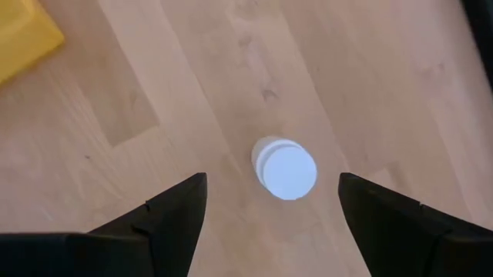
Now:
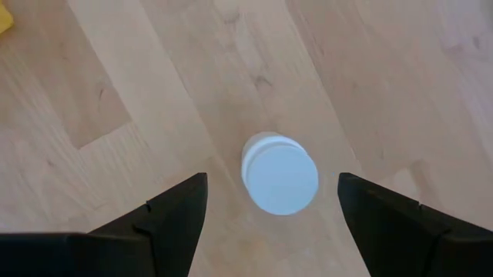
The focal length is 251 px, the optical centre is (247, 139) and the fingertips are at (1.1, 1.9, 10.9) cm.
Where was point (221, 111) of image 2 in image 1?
[235, 117]
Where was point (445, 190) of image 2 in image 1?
[416, 185]
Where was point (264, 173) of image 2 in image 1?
[277, 167]
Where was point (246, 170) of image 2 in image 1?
[259, 167]
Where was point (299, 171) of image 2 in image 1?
[303, 166]
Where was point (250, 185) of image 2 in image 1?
[265, 180]
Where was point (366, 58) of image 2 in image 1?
[354, 76]
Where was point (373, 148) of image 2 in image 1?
[360, 150]
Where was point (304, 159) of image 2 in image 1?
[305, 158]
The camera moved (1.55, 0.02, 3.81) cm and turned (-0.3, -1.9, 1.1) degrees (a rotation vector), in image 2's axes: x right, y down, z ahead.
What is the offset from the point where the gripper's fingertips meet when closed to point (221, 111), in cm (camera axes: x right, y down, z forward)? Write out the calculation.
Match in image 1: (235, 117)
Lens distortion: small
With the camera's turn undone = (235, 117) rotated by (0.3, 1.9, -1.1) degrees = (243, 116)
Disparity in x = 243 - 221 = 22 px
Pixels from centre = 243 - 247 = -4 px
Depth = (focal length × move right - pixels from centre × move ahead) / disparity = (251 × 1.55 - (-4) × 3.81) / 22 = (389.05 - (-15.24)) / 22 = 404.29 / 22 = 18.4 cm
Right of the camera = (x - centre x) × depth / focal length = (221 - 247) × 18.4 / 251 = -1.9 cm
Down from the camera = (y - centre y) × depth / focal length = (111 - 139) × 18.4 / 251 = -2.1 cm
Offset = (right, down, depth) - fingertips = (-1.9, -2.1, 18.4) - (1.1, 1.9, 10.9) = (-3.0, -4.0, 7.5) cm
If I closed now, would that point be between the fingertips? no
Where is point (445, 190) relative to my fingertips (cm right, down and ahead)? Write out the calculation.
Match in image 1: (416, 185)
Lens distortion: small
With the camera's turn undone = (416, 185) rotated by (0.3, 1.9, -1.1) degrees = (429, 181)
Disparity in x = 429 - 445 = -16 px
Pixels from centre = 429 - 247 = 182 px
Depth = (focal length × move right - pixels from centre × move ahead) / disparity = (251 × 1.55 - 182 × 3.81) / (-16) = (389.05 - 693.42) / (-16) = -304.37 / (-16) = 19.0 cm
Right of the camera ≈ 15.2 cm
Down from the camera ≈ 3.9 cm
Offset = (right, down, depth) - fingertips = (15.2, 3.9, 19.0) - (1.1, 1.9, 10.9) = (14.1, 2.0, 8.1) cm
If I closed now, would that point be between the fingertips? no
